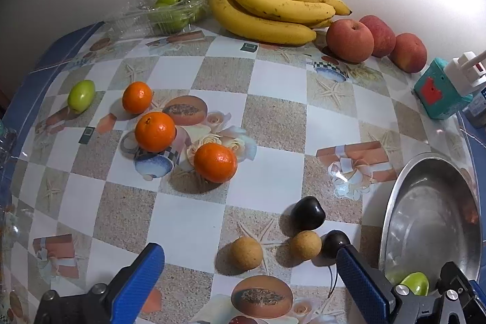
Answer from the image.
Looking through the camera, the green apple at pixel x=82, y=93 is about eighteen centimetres away.
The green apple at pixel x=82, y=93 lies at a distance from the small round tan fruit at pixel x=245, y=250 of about twenty-seven centimetres.
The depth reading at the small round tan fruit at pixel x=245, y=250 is fifteen centimetres.
